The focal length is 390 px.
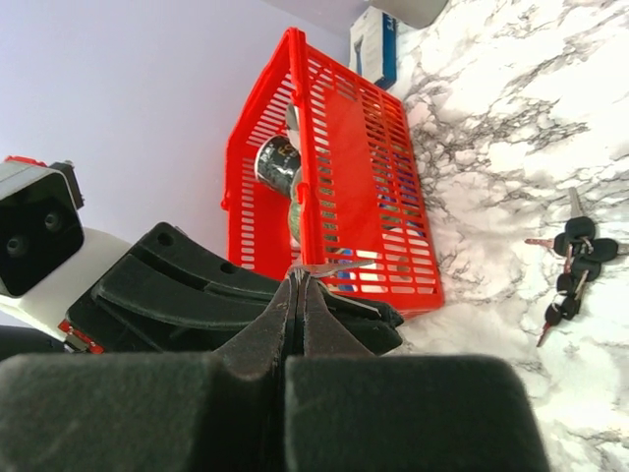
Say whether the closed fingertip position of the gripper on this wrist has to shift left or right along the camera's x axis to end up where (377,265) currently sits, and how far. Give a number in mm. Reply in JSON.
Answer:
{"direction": "right", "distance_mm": 84}

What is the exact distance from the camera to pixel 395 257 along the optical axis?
20.63 inches

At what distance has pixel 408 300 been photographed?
1.641ft

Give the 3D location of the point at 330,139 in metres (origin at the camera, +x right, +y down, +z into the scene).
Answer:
(0.019, -0.135, 0.527)

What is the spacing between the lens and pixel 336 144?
20.92 inches

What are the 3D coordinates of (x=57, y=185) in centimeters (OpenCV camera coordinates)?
(-11.3, -2.3, 16.6)

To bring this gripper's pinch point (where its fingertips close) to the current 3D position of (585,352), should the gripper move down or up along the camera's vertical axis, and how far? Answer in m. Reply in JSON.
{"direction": "down", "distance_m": 0.095}

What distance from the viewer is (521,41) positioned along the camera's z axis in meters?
0.50

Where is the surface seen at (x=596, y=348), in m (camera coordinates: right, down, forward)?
(0.275, 0.109, 0.375)

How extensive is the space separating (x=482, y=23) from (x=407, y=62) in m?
0.16

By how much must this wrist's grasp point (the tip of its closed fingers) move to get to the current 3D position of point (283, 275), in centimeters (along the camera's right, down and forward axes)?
(-5.9, 5.3, 59.6)

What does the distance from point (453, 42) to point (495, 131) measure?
19.3 centimetres

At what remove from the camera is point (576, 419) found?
0.38m

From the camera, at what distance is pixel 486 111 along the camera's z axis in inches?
21.05

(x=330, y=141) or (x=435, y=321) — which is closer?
(x=330, y=141)

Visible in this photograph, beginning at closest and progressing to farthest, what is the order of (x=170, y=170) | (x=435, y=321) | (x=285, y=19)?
(x=435, y=321) → (x=170, y=170) → (x=285, y=19)

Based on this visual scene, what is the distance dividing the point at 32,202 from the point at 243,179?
0.64 metres

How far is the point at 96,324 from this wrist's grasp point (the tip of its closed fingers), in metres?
0.08

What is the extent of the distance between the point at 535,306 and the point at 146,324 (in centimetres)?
42.3

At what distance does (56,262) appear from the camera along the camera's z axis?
0.578 ft

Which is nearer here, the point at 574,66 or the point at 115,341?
the point at 115,341

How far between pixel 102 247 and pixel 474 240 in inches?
18.09

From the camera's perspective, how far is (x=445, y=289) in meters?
0.55

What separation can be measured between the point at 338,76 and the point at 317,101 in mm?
90

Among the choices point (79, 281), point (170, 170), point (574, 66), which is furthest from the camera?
point (170, 170)

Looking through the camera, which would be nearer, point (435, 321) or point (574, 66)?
point (574, 66)

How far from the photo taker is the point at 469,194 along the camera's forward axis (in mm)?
540
